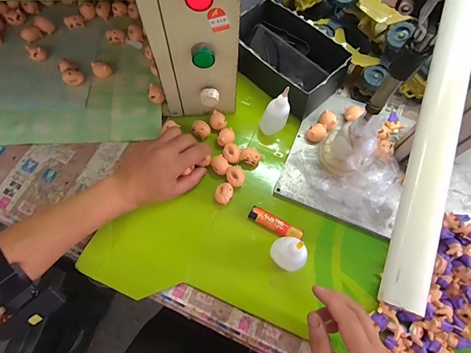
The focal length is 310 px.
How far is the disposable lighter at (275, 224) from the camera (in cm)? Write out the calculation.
Endpoints: (250, 211), (301, 238)
Real size ≈ 8.2 cm
Size in the image = √((301 − 250)² + (238 − 211)²) = 58 px
Depth = focal length × real size ÷ size in the image = 310 × 8.2 ÷ 58 = 43.8 cm
